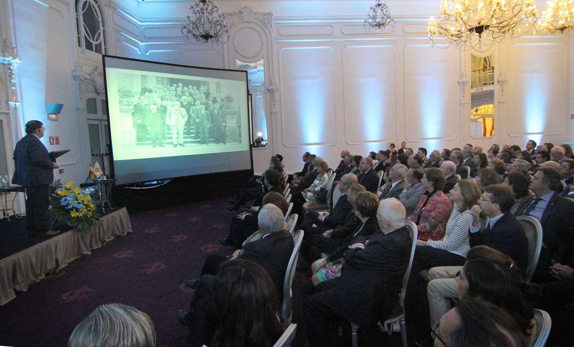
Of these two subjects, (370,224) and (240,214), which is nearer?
(370,224)

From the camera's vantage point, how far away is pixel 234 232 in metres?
4.14

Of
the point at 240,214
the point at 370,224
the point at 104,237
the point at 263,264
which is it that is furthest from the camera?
the point at 104,237

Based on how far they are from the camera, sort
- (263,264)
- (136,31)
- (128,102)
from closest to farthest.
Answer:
1. (263,264)
2. (128,102)
3. (136,31)

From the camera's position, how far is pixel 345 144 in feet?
37.0

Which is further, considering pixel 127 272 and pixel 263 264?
pixel 127 272

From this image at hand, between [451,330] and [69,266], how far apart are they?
4.62 metres

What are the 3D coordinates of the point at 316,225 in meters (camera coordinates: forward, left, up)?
(4.25, -0.36, -0.63)

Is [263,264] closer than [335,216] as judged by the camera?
Yes

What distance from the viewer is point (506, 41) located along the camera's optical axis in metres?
11.6

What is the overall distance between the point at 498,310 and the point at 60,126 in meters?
8.01

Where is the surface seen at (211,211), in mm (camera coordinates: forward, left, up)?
(7504, 1607, -802)

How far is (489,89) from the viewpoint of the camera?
12.1 meters

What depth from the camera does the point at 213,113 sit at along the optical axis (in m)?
8.96

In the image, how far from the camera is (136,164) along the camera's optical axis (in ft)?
24.5

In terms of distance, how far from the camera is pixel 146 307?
3211mm

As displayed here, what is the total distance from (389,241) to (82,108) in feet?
25.1

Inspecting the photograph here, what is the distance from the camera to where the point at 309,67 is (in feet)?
36.0

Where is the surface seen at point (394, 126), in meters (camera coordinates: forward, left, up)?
(11.44, -3.49, 1.52)

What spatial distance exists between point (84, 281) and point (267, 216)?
2608 mm

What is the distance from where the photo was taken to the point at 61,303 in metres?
3.36

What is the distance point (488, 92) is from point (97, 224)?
1334 cm

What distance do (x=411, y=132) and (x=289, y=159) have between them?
159 inches
